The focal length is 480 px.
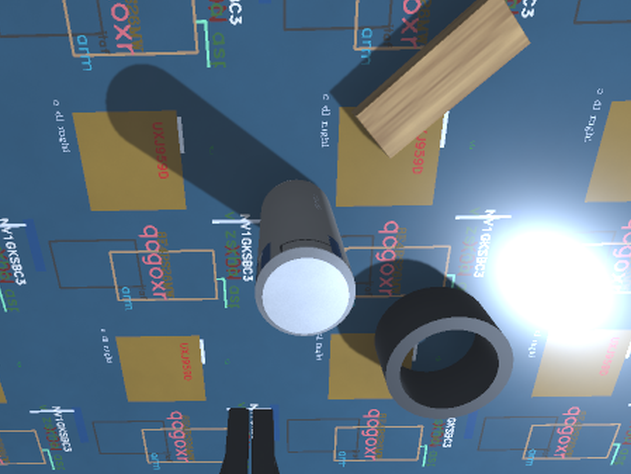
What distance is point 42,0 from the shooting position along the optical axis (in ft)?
1.008

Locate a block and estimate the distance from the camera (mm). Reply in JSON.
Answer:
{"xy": [441, 73], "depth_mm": 324}

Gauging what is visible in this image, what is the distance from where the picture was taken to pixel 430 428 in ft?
1.533

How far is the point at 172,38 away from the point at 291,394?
309 millimetres

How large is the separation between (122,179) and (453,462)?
411 millimetres

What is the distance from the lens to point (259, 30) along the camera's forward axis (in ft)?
1.068

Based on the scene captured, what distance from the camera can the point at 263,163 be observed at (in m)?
0.358

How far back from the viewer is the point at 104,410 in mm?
433

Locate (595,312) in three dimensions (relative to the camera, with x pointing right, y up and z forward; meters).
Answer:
(0.235, -0.065, 0.429)

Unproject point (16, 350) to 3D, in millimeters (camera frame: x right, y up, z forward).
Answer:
(-265, -100, 402)

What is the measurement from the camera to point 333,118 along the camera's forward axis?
13.81 inches

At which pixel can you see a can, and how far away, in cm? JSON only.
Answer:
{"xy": [301, 262], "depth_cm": 24.3}

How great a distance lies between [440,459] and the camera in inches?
19.05

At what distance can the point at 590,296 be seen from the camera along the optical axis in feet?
1.386

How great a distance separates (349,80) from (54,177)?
0.740ft
